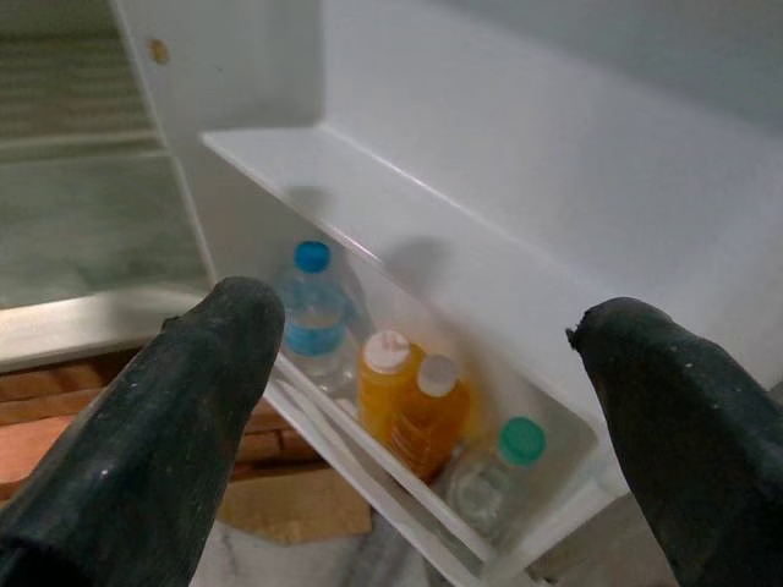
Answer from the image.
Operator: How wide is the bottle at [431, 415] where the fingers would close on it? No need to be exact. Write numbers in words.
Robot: Five centimetres
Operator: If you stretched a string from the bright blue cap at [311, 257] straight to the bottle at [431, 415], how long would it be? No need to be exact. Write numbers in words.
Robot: Sixteen centimetres
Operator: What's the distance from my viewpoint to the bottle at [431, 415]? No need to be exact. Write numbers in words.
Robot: Forty centimetres
